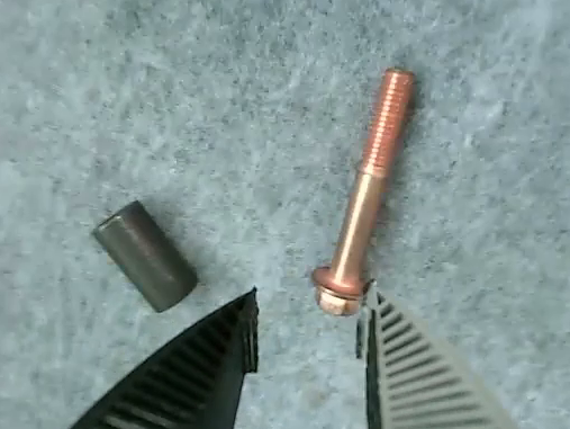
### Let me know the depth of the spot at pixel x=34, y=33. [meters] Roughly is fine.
0.16

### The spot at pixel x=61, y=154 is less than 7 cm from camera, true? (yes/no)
No.

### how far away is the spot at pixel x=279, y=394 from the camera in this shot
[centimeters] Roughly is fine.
19

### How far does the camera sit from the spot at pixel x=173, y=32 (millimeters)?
150

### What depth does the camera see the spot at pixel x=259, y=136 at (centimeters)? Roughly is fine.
16

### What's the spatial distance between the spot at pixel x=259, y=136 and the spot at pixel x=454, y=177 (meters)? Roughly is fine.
0.06

